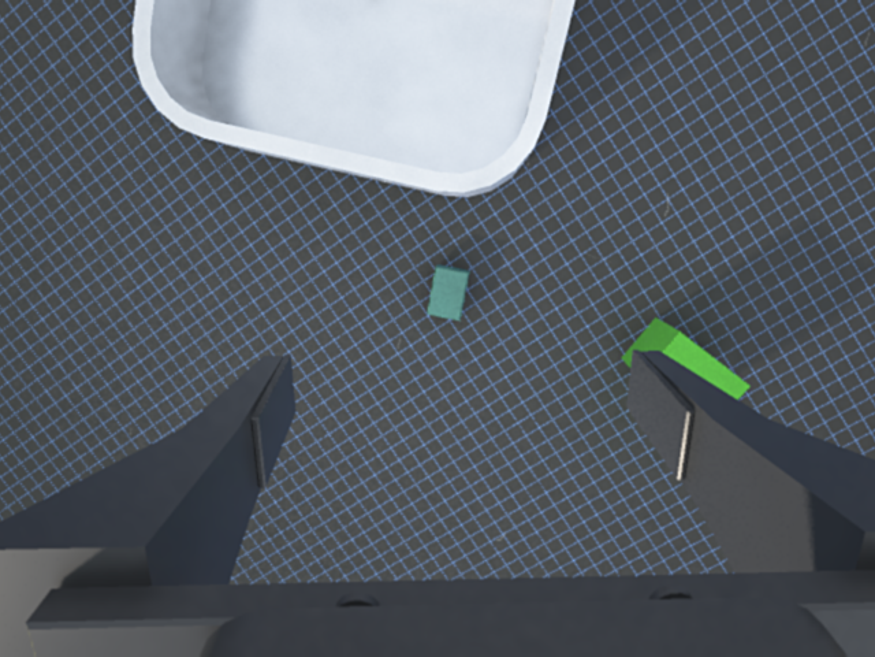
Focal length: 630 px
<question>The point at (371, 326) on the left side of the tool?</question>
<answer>Yes.</answer>
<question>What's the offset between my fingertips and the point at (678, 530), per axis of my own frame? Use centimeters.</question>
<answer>Right: 13.4 centimeters, down: 16.1 centimeters, forward: 15.4 centimeters.</answer>
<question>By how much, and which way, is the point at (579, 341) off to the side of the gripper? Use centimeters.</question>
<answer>Right: 7.6 centimeters.</answer>
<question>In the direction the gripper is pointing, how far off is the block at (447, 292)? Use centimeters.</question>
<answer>Approximately 17.7 centimeters.</answer>
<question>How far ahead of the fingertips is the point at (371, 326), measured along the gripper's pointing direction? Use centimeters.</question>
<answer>Approximately 19.2 centimeters.</answer>
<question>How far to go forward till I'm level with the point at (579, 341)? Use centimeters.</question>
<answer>Approximately 17.8 centimeters.</answer>
